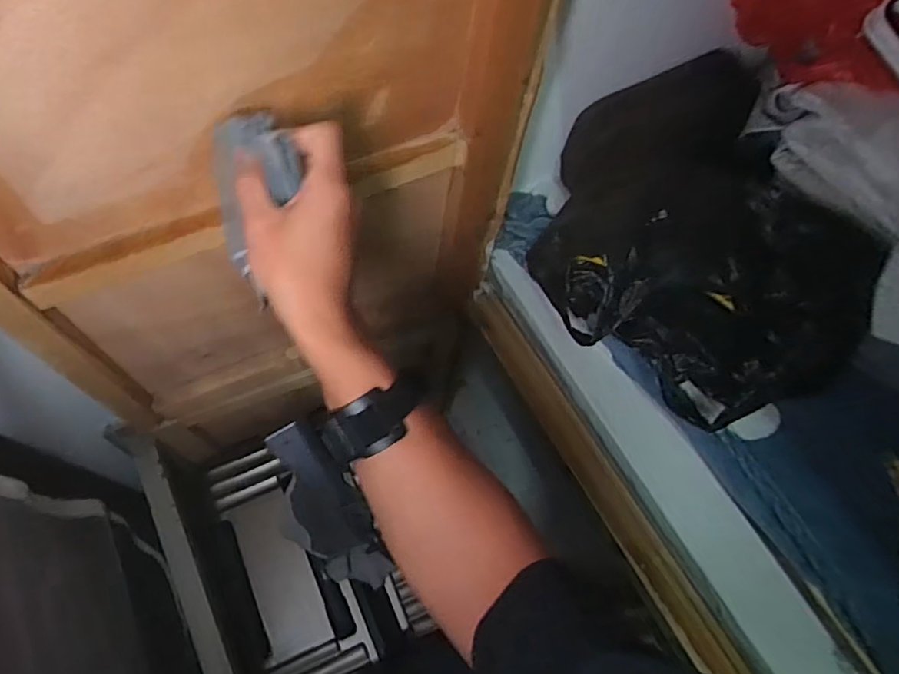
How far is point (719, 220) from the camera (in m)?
0.52
